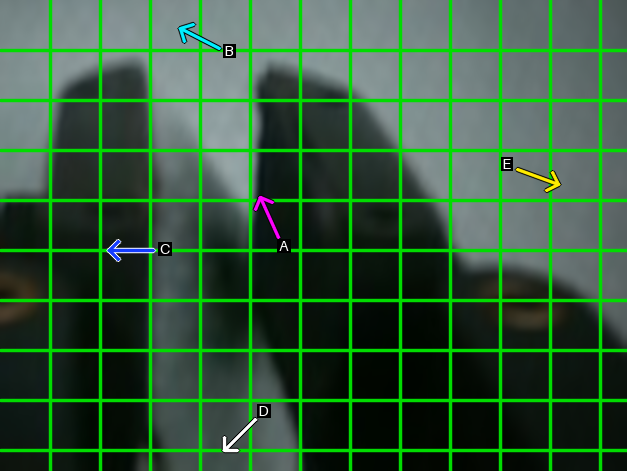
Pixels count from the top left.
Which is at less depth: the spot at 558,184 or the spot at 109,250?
spot at 109,250
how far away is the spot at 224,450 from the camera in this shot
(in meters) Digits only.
0.093
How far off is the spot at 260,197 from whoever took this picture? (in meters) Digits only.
0.095
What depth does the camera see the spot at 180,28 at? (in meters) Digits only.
0.110
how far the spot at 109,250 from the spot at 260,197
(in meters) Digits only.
0.026
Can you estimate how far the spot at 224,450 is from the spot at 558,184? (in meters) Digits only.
0.047
